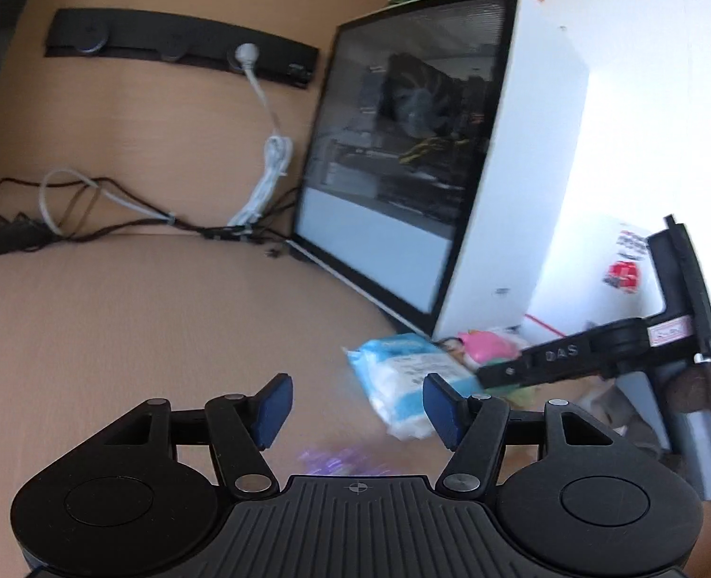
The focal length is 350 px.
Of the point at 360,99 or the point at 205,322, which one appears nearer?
the point at 205,322

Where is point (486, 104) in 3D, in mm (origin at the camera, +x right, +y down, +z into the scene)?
(124, -179, 300)

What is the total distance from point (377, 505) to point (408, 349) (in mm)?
232

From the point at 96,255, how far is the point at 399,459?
446mm

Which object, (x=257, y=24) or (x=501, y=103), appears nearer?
(x=501, y=103)

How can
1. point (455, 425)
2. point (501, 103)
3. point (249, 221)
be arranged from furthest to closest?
1. point (249, 221)
2. point (501, 103)
3. point (455, 425)

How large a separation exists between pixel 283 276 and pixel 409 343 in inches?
9.60

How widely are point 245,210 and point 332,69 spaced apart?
0.278 meters

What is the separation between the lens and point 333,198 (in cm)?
51.5

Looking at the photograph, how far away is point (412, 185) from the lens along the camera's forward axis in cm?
39.0

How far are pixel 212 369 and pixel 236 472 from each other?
20.9cm

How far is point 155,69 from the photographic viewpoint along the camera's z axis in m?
0.410

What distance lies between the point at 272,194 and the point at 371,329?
1.103ft

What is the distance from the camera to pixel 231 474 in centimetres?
6.4

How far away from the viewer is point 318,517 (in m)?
0.051

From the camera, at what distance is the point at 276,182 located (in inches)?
23.03

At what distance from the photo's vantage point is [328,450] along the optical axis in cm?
20.5

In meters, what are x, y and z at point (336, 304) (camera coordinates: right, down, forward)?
(-0.023, 0.018, 0.435)

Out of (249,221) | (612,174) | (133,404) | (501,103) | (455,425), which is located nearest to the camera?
(455,425)

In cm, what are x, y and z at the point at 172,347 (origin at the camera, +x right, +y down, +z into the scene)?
(-14.9, 4.6, 26.5)

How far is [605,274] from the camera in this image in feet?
1.244

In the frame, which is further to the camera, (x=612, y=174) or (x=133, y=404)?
(x=612, y=174)

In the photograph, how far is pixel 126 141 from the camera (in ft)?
1.420
